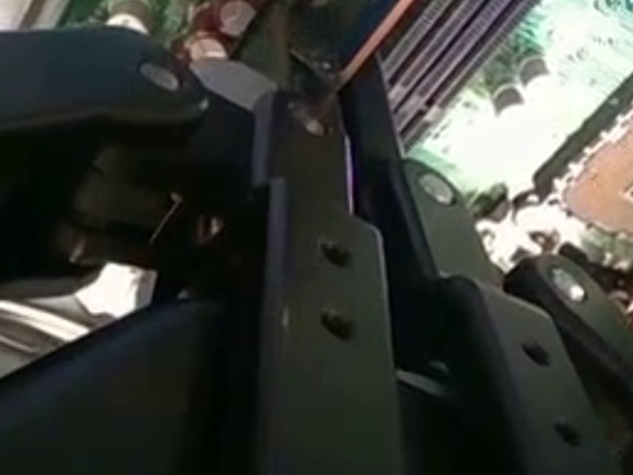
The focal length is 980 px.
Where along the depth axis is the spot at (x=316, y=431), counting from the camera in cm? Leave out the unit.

7.6

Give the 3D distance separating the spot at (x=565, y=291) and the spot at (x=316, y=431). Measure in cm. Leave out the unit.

5.7

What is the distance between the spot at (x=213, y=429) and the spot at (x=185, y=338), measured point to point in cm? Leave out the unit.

1.1

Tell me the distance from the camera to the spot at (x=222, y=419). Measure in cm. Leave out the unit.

8.0

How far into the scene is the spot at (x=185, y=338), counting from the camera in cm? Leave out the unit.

8.8

